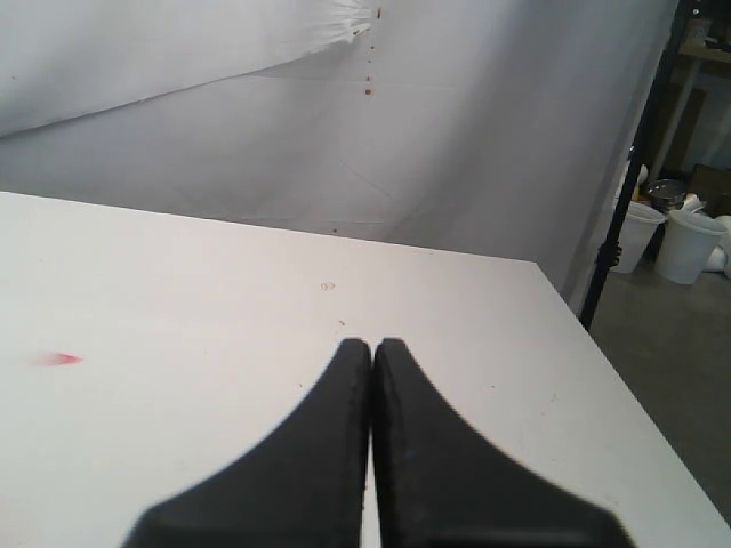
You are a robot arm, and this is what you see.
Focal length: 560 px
[request] Depth reading at point 596,86?
Options: 535 millimetres | 169 millimetres | 951 millimetres | 300 millimetres
[reply] 951 millimetres
[request] What's the camera depth reading for point 295,375?
Options: 998 millimetres | 455 millimetres
[reply] 455 millimetres
[request] Estimate the extra distance from the camera to point 612,162 compared with point 320,324.
Options: 1596 millimetres | 478 millimetres | 874 millimetres | 262 millimetres
[reply] 478 millimetres
